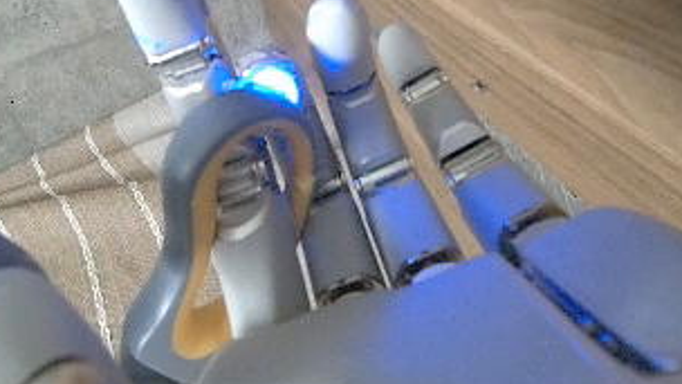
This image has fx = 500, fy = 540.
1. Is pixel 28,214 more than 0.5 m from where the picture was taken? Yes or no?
Yes
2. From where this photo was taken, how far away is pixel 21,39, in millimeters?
Roughly 769 mm.
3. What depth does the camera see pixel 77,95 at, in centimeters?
Depth: 87 cm.
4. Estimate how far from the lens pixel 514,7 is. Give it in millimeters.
Approximately 312 mm.
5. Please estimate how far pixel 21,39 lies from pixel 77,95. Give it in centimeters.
My estimate is 13 cm.
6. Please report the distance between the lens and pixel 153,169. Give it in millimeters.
826 mm, roughly.
